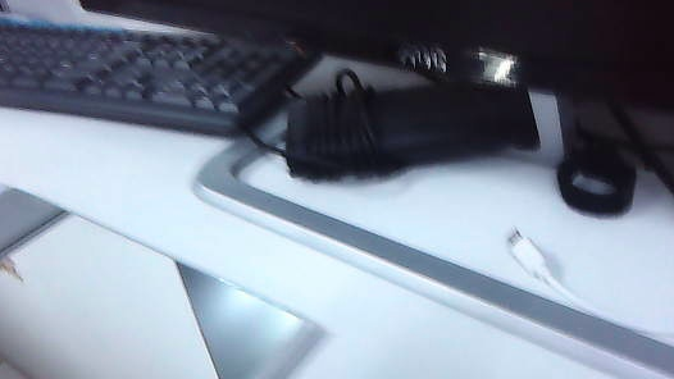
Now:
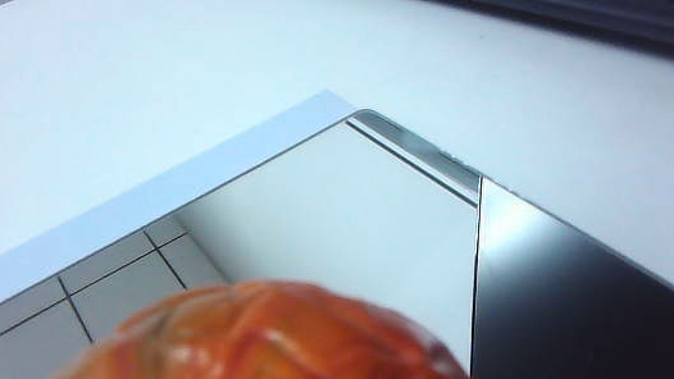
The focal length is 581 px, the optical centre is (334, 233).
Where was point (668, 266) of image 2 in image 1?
[157, 240]
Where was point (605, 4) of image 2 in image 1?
[163, 111]
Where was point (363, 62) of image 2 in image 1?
[26, 160]
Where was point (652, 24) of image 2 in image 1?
[186, 120]
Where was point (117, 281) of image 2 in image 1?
out of view
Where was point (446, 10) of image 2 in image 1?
[90, 122]
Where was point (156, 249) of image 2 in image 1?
out of view
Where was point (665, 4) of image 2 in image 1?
[189, 108]
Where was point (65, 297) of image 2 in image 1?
out of view
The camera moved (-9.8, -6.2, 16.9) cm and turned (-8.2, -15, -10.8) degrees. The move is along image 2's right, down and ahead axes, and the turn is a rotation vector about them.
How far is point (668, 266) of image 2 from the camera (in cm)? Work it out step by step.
Match in image 1: (157, 240)
Lens distortion: small
Without the rotation = (157, 240) rotated by (8.2, 15, 10.8) degrees = (322, 140)
Parallax in x = 322 - 668 = -346 px
Pixels from centre = 322 - 334 = -12 px
Depth = (focal length * move right - pixels from centre * move ahead) / parallax = (581 * (-9.8) - (-12) * 16.9) / (-346) = (-5693.8 - (-202.8)) / (-346) = -5491 / (-346) = 15.9 cm
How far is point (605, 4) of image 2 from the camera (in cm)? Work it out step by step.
Match in image 1: (163, 111)
Lens distortion: small
Without the rotation = (163, 111) rotated by (8.2, 15, 10.8) degrees = (349, 11)
Parallax in x = 349 - 605 = -256 px
Pixels from centre = 349 - 334 = 15 px
Depth = (focal length * move right - pixels from centre * move ahead) / parallax = (581 * (-9.8) - 15 * 16.9) / (-256) = (-5693.8 - 253.5) / (-256) = -5947.3 / (-256) = 23.2 cm
